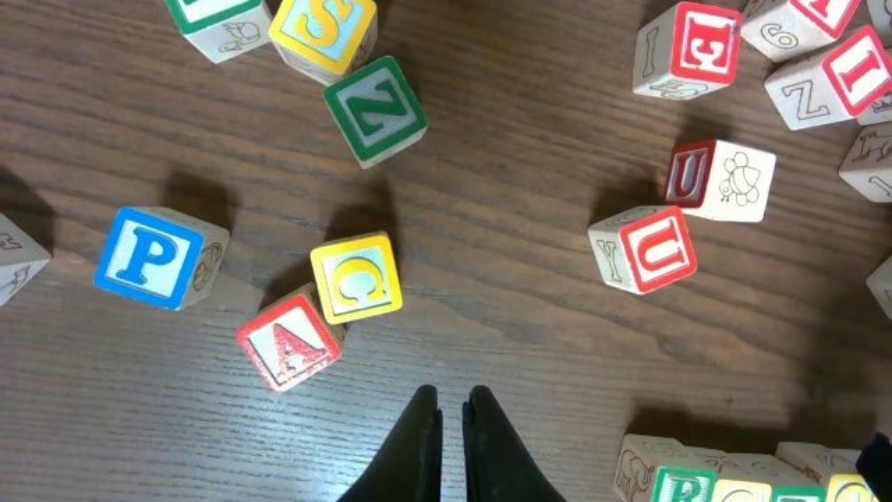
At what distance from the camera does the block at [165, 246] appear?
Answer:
Close to 0.159 m.
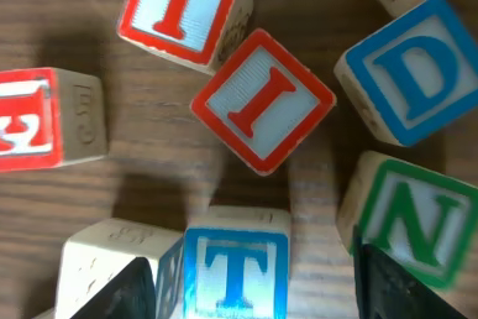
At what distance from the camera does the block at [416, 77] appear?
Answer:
Close to 0.106 m.
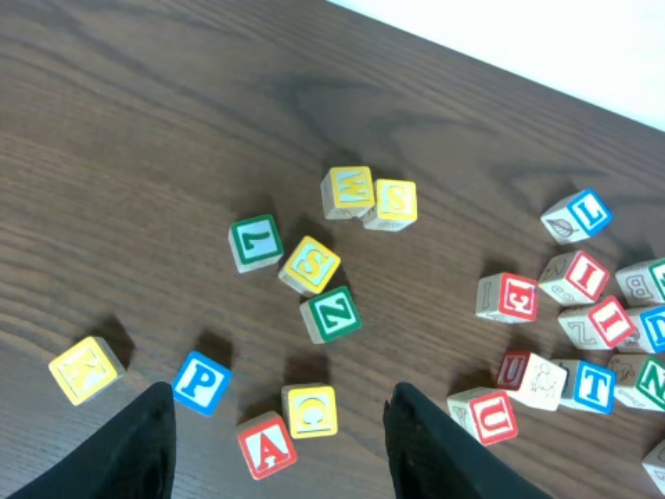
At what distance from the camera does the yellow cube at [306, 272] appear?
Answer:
Close to 0.303 m.
